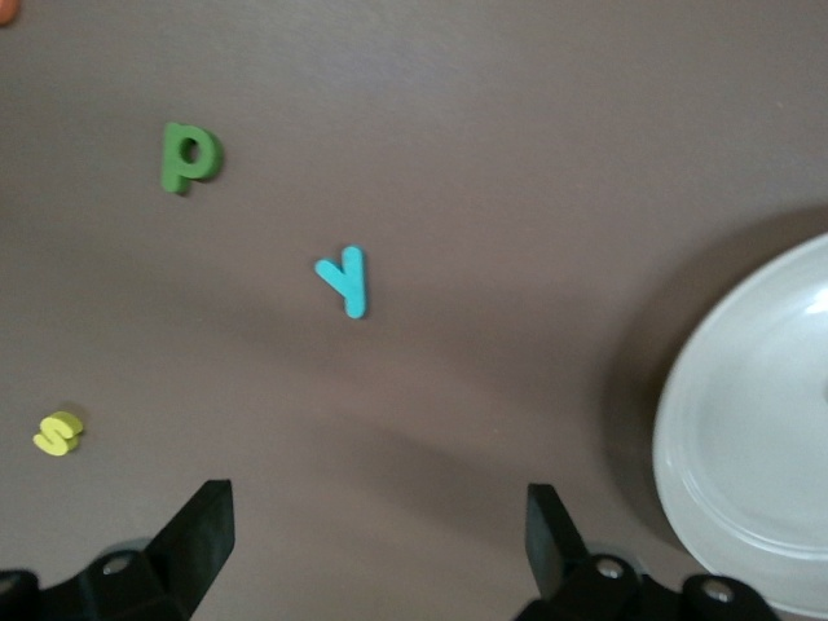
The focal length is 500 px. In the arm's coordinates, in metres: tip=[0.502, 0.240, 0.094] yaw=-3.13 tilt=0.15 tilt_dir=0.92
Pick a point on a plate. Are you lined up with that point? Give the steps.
Plate: at (740, 440)
Where the gripper would land: (412, 382)
Gap right in the image ≈ 0.164 m
Gap up in the image ≈ -0.025 m
Image right, in the arm's axes = (cos(yaw), sin(yaw)) = (cos(-3.13), sin(-3.13)) = (-1.000, -0.012)
Image up, in the arm's axes = (-sin(yaw), cos(yaw)) = (0.012, -1.000)
Move = gap right * image right + gap up * image up = 0.164 * (-1.000, -0.012) + (-0.025) * (0.012, -1.000) = (-0.164, 0.023) m
Goal = tip + move = (0.502, 0.240) + (-0.164, 0.023) = (0.338, 0.263) m
Length of the move = sqrt((-0.164)^2 + 0.023^2) = 0.166 m
Lined up (within 0.02 m)? 0.166 >= 0.02, so no
